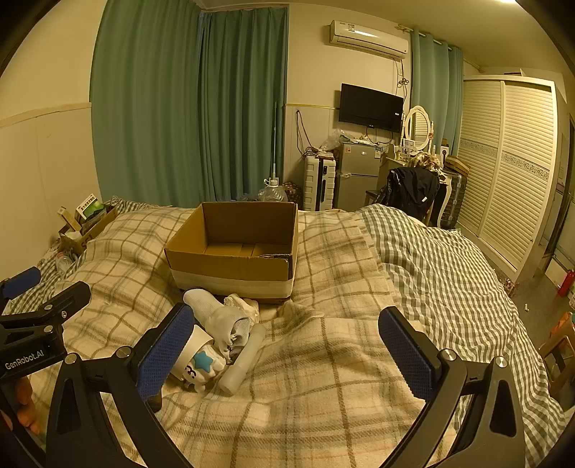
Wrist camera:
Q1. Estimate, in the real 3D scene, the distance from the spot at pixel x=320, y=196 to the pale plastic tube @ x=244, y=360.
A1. Roughly 1.93 meters.

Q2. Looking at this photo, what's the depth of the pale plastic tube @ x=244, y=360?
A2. Roughly 0.24 meters.

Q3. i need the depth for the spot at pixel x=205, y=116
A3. Roughly 1.98 meters.

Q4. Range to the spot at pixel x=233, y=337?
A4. Roughly 0.26 meters.

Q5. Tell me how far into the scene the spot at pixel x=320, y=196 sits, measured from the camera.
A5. Roughly 2.05 meters.

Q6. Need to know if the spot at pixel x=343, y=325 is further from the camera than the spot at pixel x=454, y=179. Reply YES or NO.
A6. NO.

